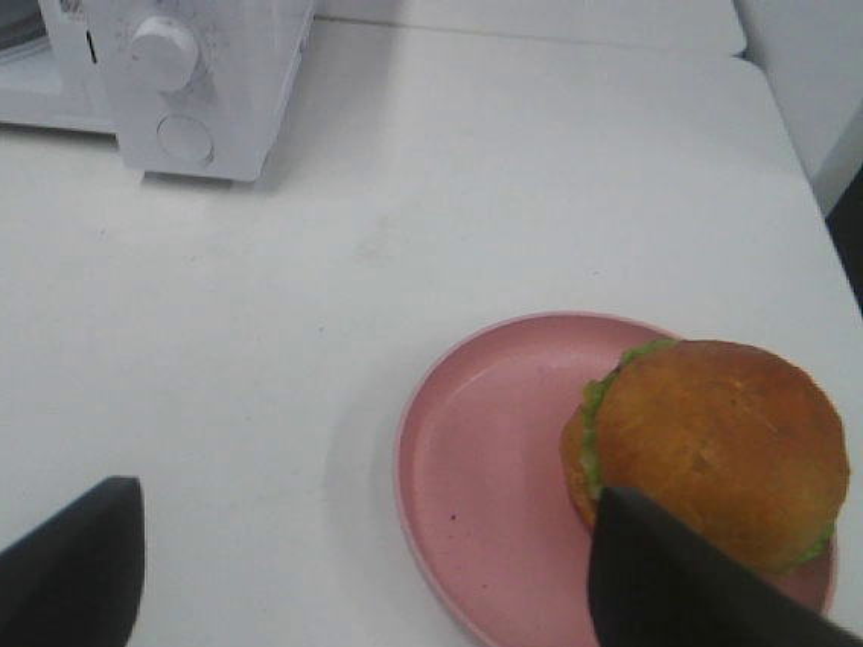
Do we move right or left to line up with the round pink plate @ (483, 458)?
right
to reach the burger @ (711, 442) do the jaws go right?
Yes
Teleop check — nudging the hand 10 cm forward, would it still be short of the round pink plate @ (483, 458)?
Yes
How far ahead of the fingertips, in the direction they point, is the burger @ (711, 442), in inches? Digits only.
6.4
